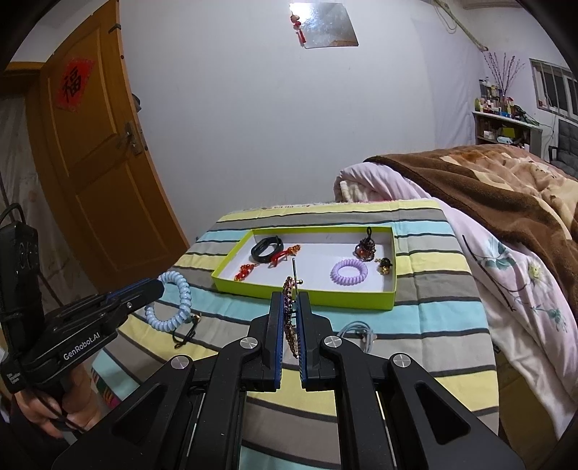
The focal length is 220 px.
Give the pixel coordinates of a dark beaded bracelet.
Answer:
(290, 318)

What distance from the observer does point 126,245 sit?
110.6cm

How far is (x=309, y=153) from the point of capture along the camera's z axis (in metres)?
1.337

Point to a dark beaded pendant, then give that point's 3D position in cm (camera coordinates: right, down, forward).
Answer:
[366, 250], at (12.6, 1.1, 33.9)

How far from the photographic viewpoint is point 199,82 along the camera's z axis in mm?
991

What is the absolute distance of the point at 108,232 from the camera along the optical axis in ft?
3.426

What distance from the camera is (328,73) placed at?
1077mm

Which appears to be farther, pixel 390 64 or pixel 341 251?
pixel 390 64

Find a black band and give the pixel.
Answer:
[266,249]

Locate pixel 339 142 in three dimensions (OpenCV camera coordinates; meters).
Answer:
(0.342, -0.659, 1.328)

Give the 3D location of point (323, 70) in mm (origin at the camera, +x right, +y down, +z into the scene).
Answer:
(228, -1073, 1065)

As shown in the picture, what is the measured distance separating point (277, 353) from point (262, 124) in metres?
1.359

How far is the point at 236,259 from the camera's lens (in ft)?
1.325

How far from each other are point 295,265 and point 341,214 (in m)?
0.183

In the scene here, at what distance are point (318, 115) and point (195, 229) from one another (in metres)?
1.122

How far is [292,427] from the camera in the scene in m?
0.159

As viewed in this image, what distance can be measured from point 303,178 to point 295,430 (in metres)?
1.400

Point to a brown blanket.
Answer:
(488, 188)

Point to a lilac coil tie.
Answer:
[349, 271]

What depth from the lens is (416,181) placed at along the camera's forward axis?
0.577m

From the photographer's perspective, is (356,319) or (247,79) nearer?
(356,319)

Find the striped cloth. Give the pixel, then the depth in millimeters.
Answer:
(434, 325), 207 millimeters

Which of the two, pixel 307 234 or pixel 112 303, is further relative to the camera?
pixel 307 234
